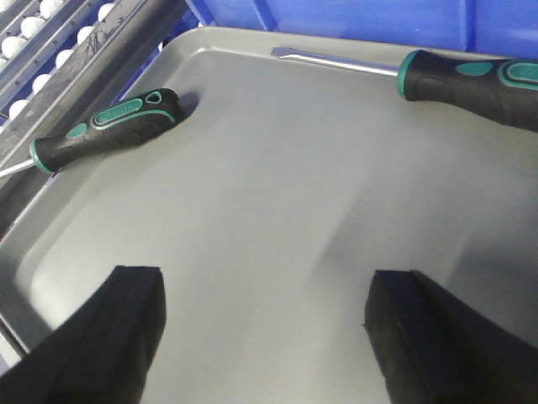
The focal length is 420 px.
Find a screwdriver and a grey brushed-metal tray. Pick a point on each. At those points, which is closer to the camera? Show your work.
Screwdriver: pixel (137, 119), depth ≈ 27.9 cm
Grey brushed-metal tray: pixel (301, 181), depth ≈ 23.4 cm
Comparison: 23.4 < 27.9
Closer: grey brushed-metal tray
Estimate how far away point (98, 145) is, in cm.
28.5
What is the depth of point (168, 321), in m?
0.221
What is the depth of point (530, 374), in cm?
6.9
